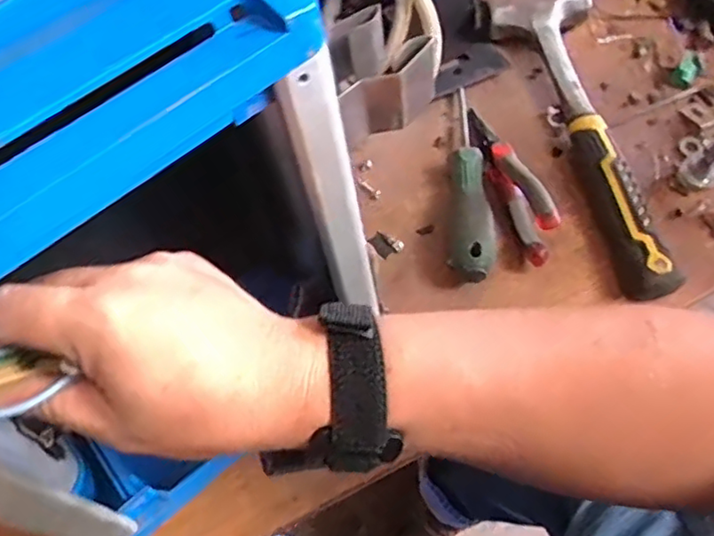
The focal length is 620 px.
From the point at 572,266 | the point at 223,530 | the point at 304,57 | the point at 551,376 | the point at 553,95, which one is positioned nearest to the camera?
the point at 304,57

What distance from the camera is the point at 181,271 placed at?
0.24 meters

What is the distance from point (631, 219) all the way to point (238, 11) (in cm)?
33.5

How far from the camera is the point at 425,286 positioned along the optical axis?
453 mm

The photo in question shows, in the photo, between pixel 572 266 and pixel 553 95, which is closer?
pixel 572 266

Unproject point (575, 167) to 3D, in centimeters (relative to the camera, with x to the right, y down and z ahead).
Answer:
(16.9, -7.8, 47.6)

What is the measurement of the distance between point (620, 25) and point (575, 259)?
246 mm

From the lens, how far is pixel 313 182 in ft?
0.89

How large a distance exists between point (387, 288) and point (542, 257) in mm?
113

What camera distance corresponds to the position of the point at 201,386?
218mm

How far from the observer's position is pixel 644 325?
25.8cm

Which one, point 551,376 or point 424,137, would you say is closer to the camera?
point 551,376

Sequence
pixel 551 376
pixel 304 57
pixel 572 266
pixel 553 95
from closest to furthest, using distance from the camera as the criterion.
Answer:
pixel 304 57, pixel 551 376, pixel 572 266, pixel 553 95

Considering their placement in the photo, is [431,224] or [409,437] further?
[431,224]

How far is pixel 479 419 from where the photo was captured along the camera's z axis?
242mm

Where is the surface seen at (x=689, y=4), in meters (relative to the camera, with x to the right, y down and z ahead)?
(0.292, -0.231, 0.541)

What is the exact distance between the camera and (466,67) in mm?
534

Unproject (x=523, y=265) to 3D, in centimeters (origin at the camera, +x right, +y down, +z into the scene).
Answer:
(12.0, -0.2, 44.5)

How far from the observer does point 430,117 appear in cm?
52.5

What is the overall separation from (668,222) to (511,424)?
278 millimetres

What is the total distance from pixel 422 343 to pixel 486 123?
1.002 feet

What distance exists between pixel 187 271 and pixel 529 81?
0.39 meters

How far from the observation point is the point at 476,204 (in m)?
0.46
